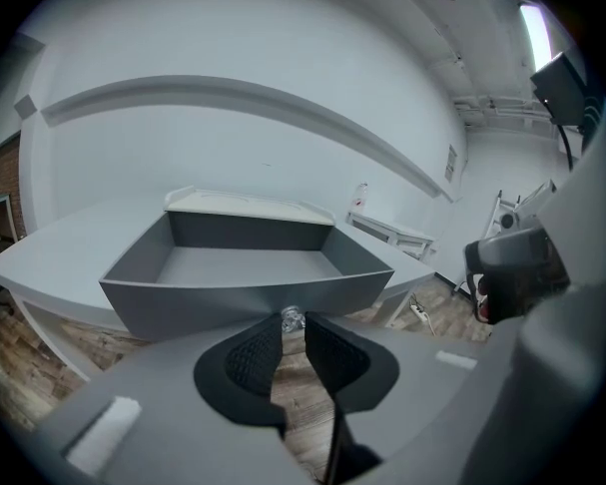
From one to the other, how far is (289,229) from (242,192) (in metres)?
0.95

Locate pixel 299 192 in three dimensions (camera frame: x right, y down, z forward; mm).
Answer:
(-30, -399, 1152)

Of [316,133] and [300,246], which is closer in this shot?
[300,246]

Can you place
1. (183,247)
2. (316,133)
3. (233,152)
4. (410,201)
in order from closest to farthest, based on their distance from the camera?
(183,247) → (233,152) → (316,133) → (410,201)

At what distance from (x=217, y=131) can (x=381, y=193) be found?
5.092 ft

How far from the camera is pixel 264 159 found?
96.9cm

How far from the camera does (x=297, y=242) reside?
0.23m

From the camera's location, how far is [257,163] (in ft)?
3.16

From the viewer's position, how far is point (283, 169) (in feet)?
3.42

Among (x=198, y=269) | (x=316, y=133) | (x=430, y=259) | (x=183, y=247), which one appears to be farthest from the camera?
(x=430, y=259)

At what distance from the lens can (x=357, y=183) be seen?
1.30 m

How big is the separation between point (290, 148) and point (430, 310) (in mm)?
2268

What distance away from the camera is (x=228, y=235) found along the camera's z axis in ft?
0.61

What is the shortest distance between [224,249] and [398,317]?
5.523ft

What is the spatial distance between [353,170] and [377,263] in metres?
1.32

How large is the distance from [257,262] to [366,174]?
1.46 metres

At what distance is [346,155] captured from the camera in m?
1.16

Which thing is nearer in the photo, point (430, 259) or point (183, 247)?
point (183, 247)

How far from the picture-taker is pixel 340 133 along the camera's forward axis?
1.06 metres

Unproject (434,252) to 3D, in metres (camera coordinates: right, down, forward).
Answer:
(2.423, 0.189, 2.278)

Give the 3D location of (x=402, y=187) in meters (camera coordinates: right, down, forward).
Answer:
(1.157, -0.640, 1.516)

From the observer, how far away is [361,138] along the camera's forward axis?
1133mm
